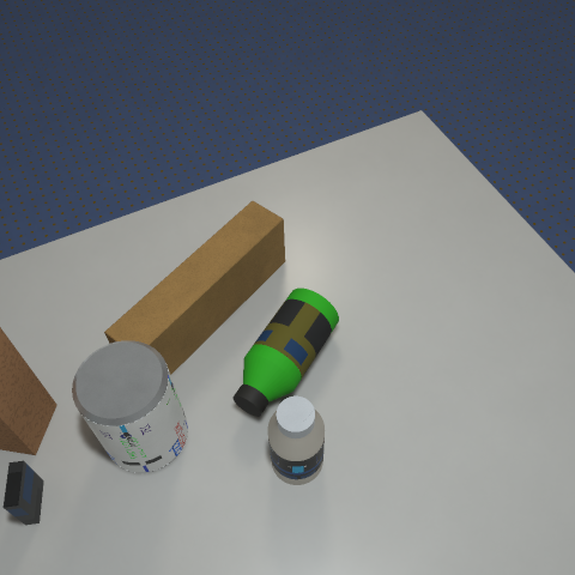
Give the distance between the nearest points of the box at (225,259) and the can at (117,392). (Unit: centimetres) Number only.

0.4

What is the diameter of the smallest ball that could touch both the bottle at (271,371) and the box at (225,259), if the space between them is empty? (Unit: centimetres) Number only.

4.5

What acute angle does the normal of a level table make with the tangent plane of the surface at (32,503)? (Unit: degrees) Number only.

0

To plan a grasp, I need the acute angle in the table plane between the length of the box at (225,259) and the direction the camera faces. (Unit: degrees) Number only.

41

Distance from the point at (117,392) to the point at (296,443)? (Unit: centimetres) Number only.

14.3

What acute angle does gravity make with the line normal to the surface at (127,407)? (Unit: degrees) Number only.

1

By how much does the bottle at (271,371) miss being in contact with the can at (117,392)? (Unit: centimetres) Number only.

4.5

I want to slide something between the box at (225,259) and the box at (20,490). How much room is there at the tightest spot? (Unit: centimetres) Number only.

11.7

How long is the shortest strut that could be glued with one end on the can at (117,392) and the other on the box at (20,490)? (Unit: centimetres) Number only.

5.8

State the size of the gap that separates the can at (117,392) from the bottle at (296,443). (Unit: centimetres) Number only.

7.9

